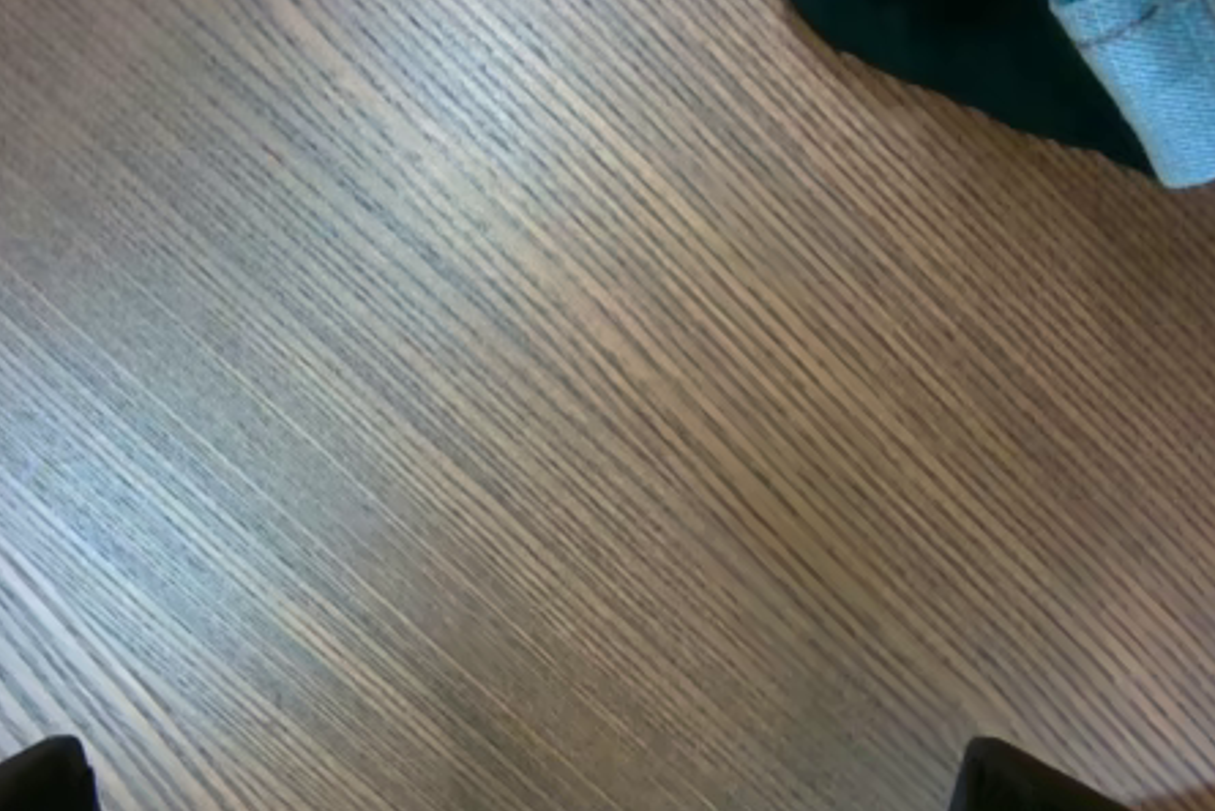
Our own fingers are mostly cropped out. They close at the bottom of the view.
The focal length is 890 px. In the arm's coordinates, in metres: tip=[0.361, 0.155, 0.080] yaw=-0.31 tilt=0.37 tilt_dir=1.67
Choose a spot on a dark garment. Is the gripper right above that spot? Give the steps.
Dark garment: at (956, 31)
Where the gripper would land: (593, 580)
Offset right in the picture ≈ 0.061 m
Offset up in the picture ≈ 0.101 m
Picture right, in the arm's axes = (cos(yaw), sin(yaw)) = (cos(-0.31), sin(-0.31)) = (0.952, -0.305)
Picture up, in the arm's axes = (-sin(yaw), cos(yaw)) = (0.305, 0.952)
Move = offset right × picture right + offset up × picture up = 0.061 × (0.952, -0.305) + 0.101 × (0.305, 0.952) = (0.089, 0.078) m
Target = tip + move = (0.361, 0.155) + (0.089, 0.078) = (0.450, 0.233) m
Length of the move = √(0.089² + 0.078²) = 0.118 m
Lined up (within 0.02 m)? 0.118 ≥ 0.02, so no
